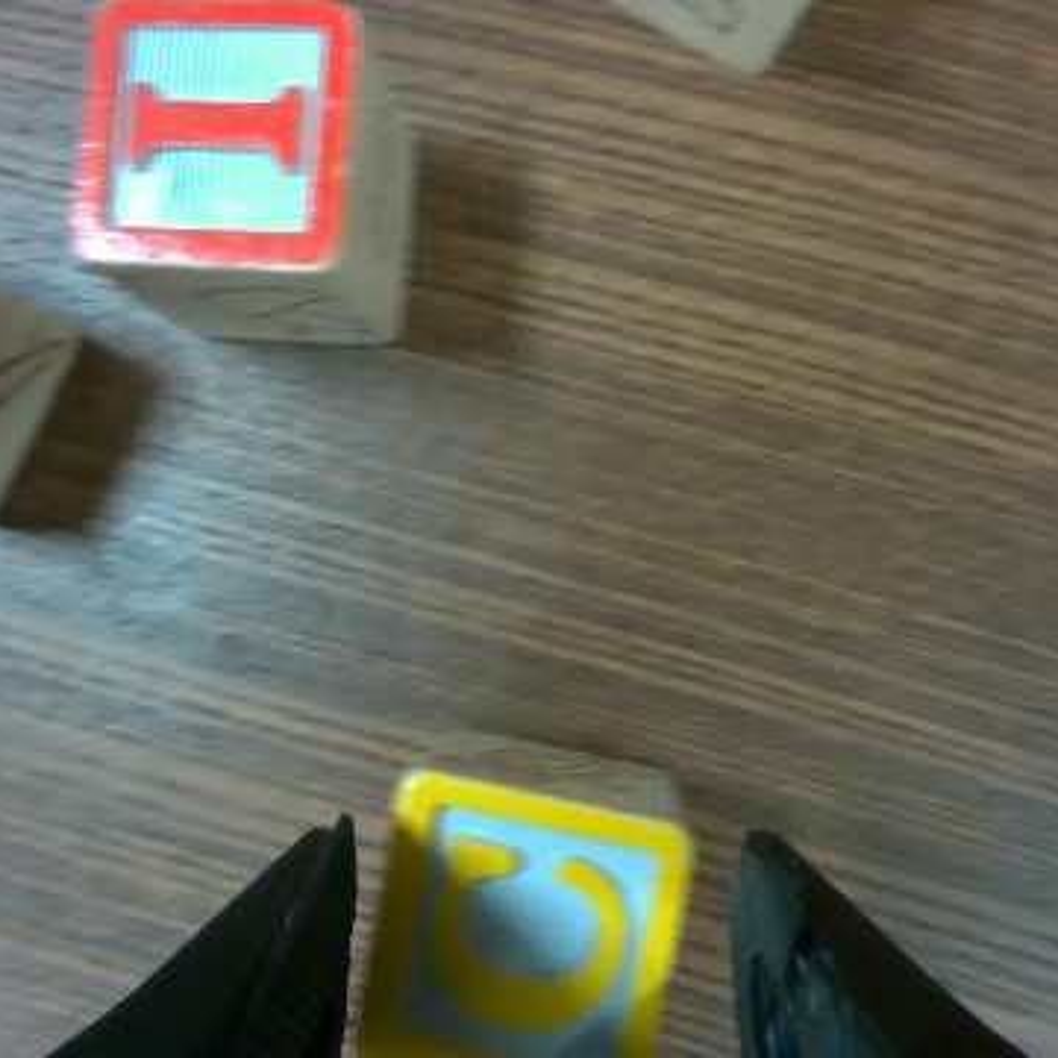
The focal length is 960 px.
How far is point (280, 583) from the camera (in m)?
0.128
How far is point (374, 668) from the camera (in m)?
0.126
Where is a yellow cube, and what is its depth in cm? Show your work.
Location: (536, 894)
Edge pixels: (385, 890), (676, 931)
Size in the image = √((676 − 385)² + (931 − 890)²) = 294 px
Actual size ≈ 2.8 cm
Depth = focal length × actual size / size in the image = 960 × 2.8 / 294 = 9.1 cm
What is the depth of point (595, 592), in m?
0.125
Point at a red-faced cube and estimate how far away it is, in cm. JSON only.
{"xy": [242, 216], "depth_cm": 10.0}
